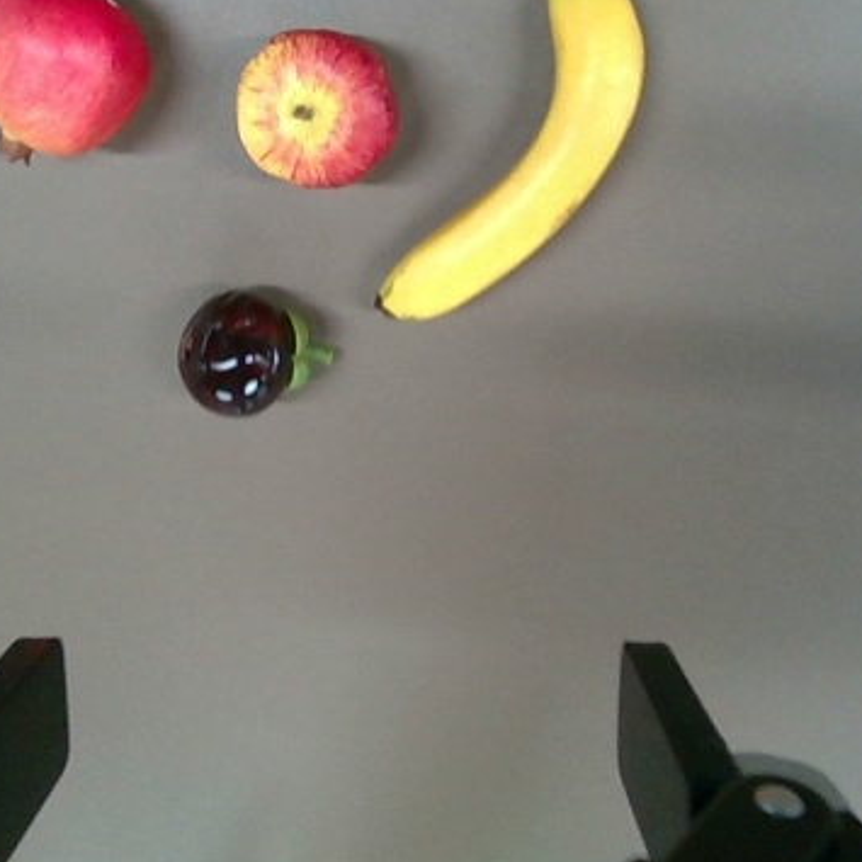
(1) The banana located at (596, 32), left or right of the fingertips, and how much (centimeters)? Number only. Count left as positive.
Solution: -9.4
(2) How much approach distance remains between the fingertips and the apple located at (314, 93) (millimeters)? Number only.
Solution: 245
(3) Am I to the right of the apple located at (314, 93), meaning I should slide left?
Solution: Yes.
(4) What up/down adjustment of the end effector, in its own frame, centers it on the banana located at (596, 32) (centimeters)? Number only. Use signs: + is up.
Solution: 17.1
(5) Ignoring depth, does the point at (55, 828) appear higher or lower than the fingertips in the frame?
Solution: Lower.
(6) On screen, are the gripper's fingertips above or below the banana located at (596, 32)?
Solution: Below.
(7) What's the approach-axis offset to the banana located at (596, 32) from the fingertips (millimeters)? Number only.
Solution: 256
